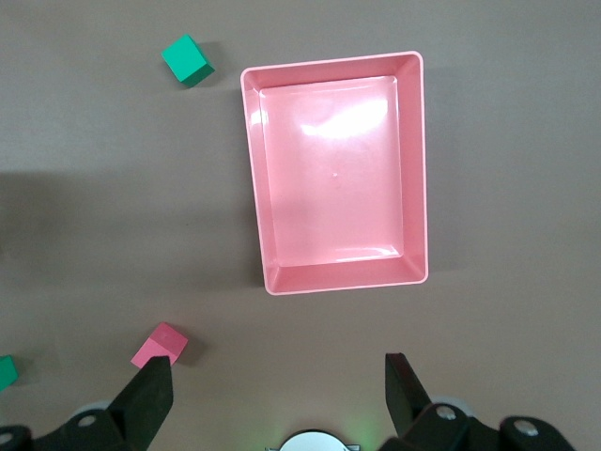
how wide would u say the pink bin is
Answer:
Probably around 24.3 cm.
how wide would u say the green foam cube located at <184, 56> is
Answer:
Probably around 5.1 cm.
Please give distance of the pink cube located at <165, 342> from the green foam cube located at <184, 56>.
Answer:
I'd say 46.2 cm.
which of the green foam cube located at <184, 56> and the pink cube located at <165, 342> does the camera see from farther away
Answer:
It would be the pink cube.
